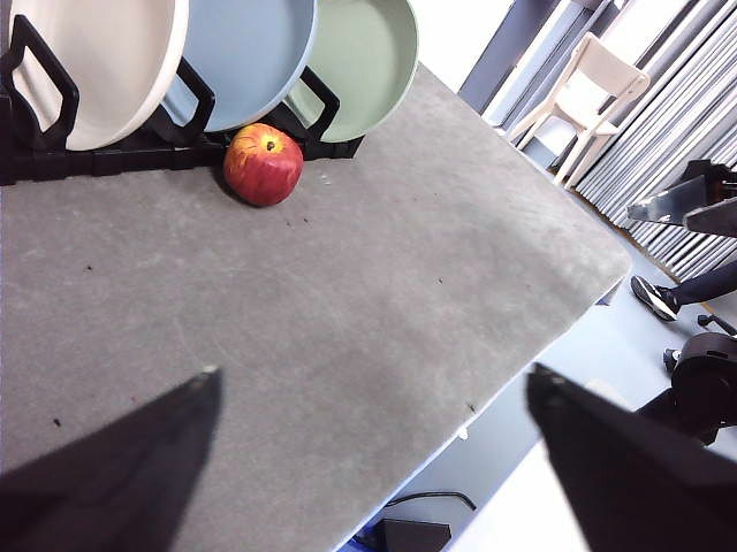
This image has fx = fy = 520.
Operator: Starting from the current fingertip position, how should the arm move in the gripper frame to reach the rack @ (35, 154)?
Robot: Left: 10.2 in / up: 0.8 in / forward: 11.4 in
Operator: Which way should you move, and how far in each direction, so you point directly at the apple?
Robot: Left: 4.0 in / up: 0.1 in
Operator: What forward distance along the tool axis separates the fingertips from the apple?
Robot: Roughly 14.4 in
